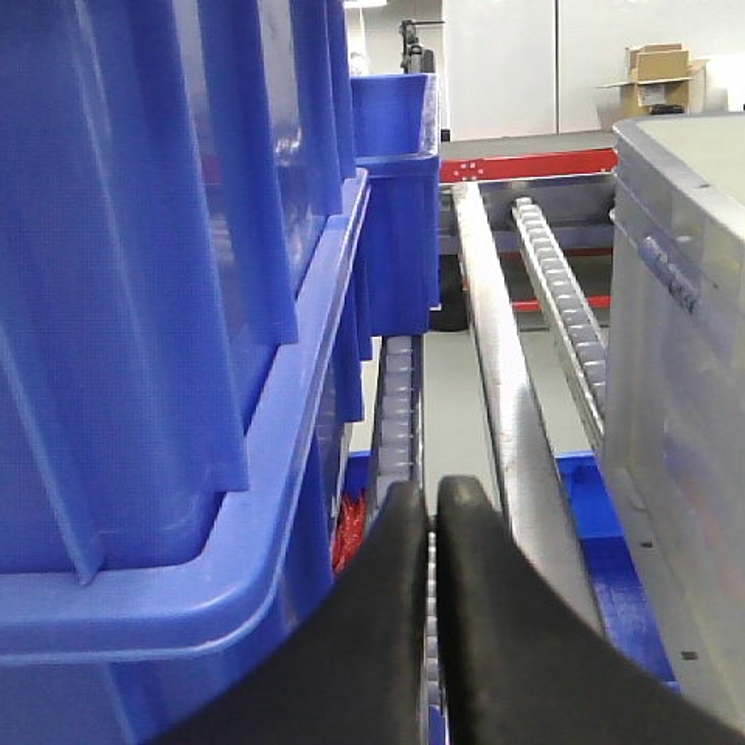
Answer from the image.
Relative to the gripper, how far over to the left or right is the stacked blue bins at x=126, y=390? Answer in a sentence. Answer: Compared with the fingertips, the stacked blue bins at x=126, y=390 sits off to the side by 7.3 cm to the left.
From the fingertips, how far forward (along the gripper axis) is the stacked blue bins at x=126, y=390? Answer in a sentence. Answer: Along where the gripper points, the separation between its tips and the stacked blue bins at x=126, y=390 is 6.8 cm.
